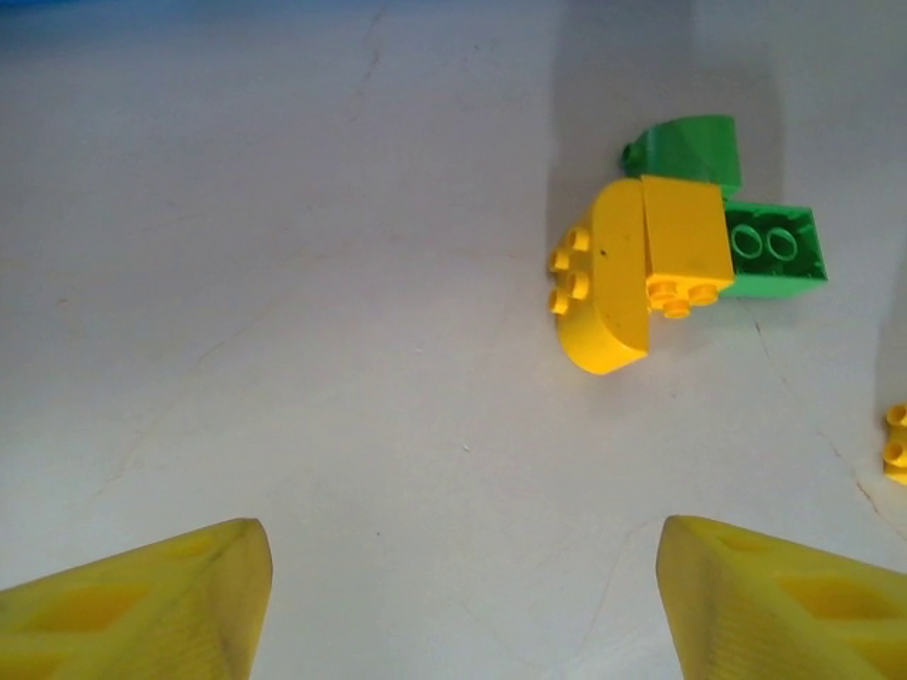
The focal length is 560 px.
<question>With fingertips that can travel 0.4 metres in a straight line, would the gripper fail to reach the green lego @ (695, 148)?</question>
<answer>no</answer>
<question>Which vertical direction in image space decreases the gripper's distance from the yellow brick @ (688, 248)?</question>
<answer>up</answer>
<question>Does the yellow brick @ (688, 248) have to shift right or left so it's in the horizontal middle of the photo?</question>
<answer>left</answer>
